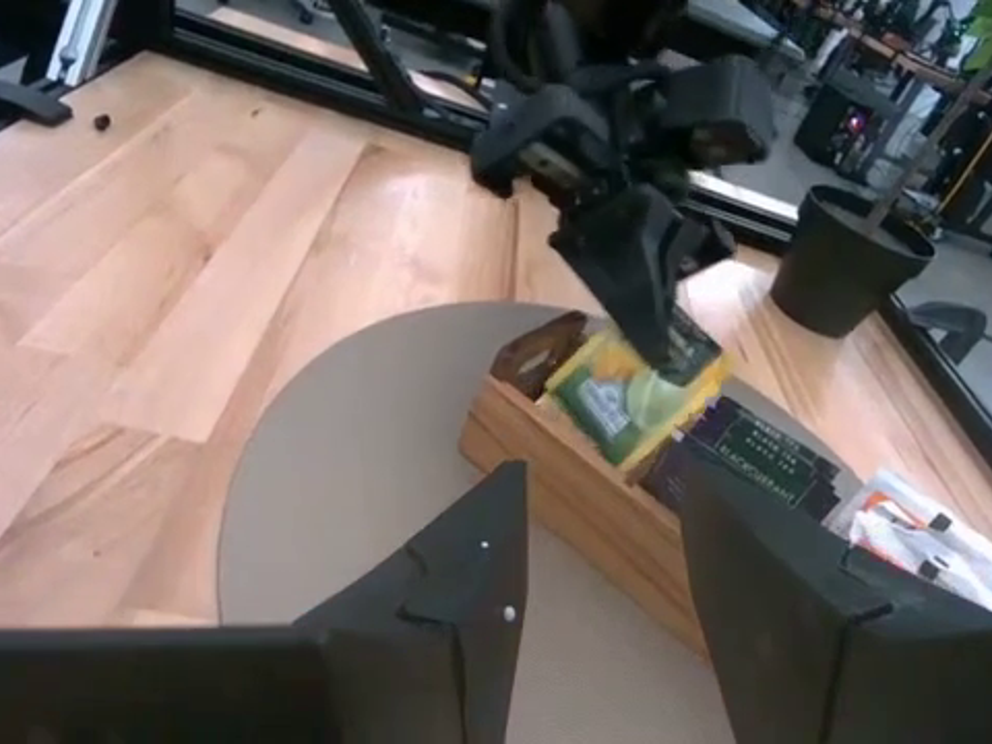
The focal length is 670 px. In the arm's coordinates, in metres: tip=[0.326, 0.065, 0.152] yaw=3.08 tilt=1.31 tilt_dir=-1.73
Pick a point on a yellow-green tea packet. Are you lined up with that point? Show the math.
Yellow-green tea packet: pixel (623, 393)
Going straight down, the gripper lands: below the image
Gap right in the image ≈ 0.062 m
Gap up in the image ≈ 0.181 m
Image right, in the arm's axes = (cos(yaw), sin(yaw)) = (cos(3.08), sin(3.08)) = (-0.998, 0.062)
Image up, in the arm's axes = (-sin(yaw), cos(yaw)) = (-0.062, -0.998)
Move = gap right · image right + gap up · image up = 0.062 · (-0.998, 0.062) + 0.181 · (-0.062, -0.998) = (-0.073, -0.177) m
New position = tip + move = (0.326, 0.065) + (-0.073, -0.177) = (0.253, -0.112) m
Distance to move = √((-0.073)² + (-0.177)²) = 0.191 m
Lined up (within 0.02 m)? 0.191 ≥ 0.02, so no
